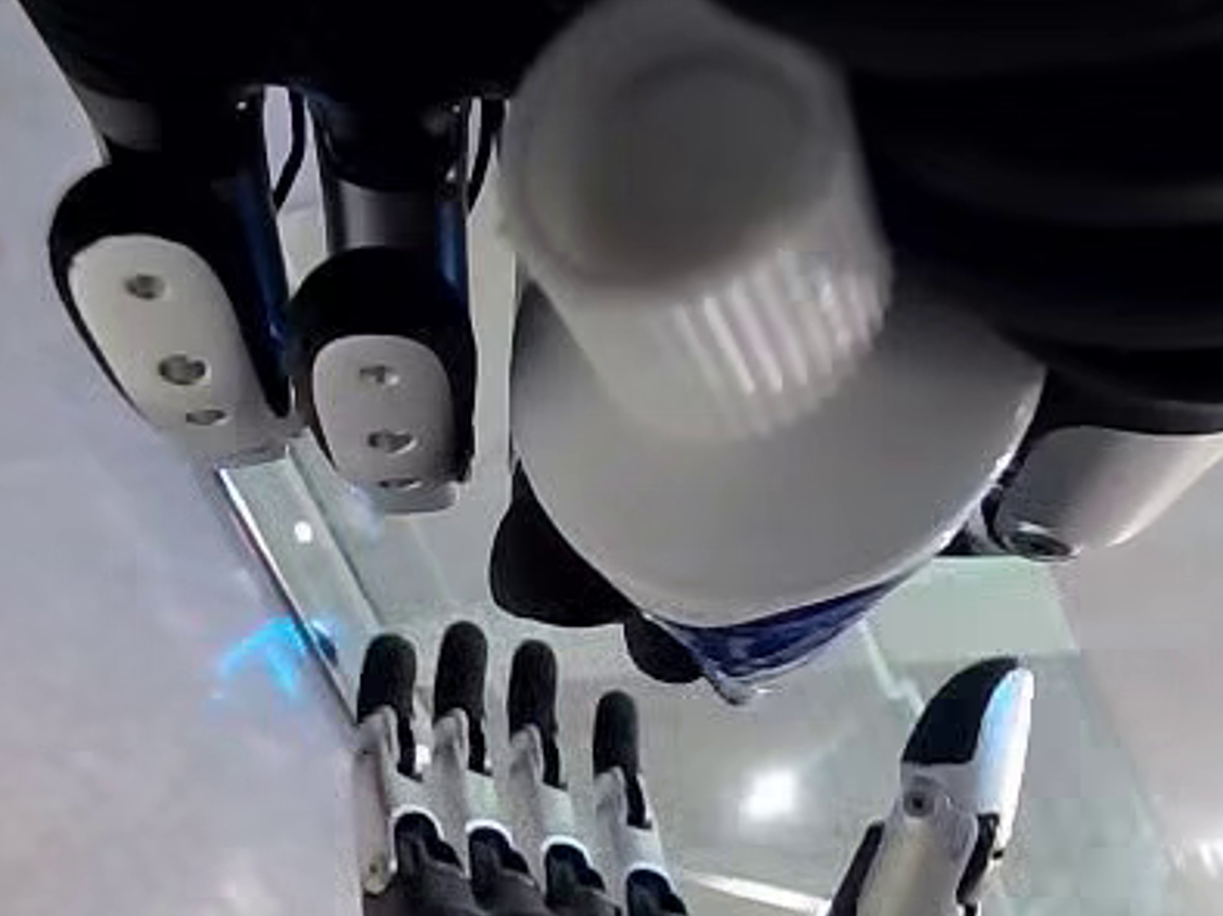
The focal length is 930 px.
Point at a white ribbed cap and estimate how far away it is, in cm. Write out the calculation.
Location: (690, 212)
Opposite edges: (578, 21), (830, 394)
Span in the image = sqrt((830 - 578)**2 + (394 - 21)**2) = 450 px
True span ~ 3.1 cm
Depth = focal length * true span / span in the image = 930 * 3.1 / 450 = 6.4 cm
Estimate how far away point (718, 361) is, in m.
0.067
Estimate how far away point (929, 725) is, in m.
0.157
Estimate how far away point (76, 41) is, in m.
0.074
